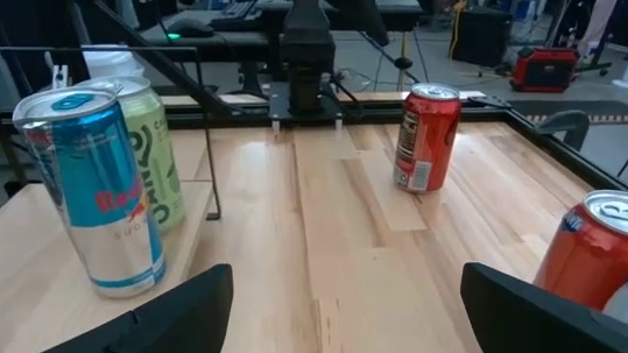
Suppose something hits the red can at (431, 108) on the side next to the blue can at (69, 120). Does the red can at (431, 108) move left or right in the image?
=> right
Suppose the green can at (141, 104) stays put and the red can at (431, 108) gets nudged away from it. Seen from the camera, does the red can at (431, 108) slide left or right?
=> right
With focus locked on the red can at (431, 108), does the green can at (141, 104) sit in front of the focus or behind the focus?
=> in front of the focus
